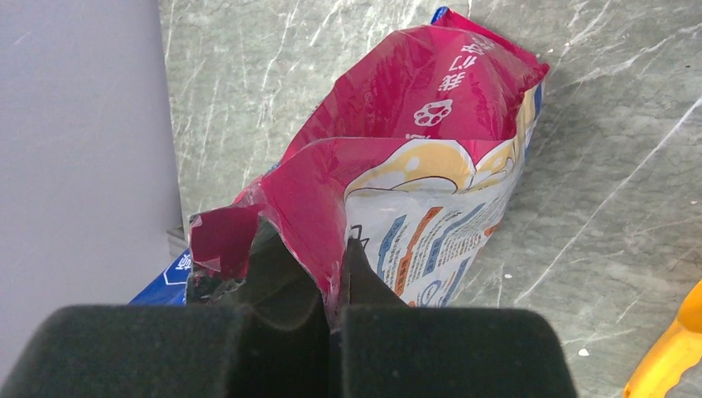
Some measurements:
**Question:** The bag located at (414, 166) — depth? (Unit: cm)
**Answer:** Roughly 15.0 cm.

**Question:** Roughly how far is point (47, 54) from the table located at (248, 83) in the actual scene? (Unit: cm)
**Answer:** Roughly 28.1 cm.

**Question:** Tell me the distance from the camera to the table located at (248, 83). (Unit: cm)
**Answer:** Roughly 51.9 cm.

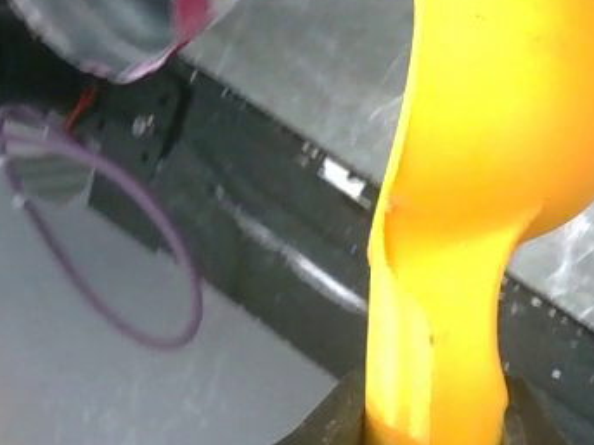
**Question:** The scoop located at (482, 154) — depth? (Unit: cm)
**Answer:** Roughly 11.4 cm.

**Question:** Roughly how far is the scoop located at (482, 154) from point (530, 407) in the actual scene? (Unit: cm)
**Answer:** Roughly 4.0 cm.

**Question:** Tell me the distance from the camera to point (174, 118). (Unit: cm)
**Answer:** Roughly 50.3 cm.

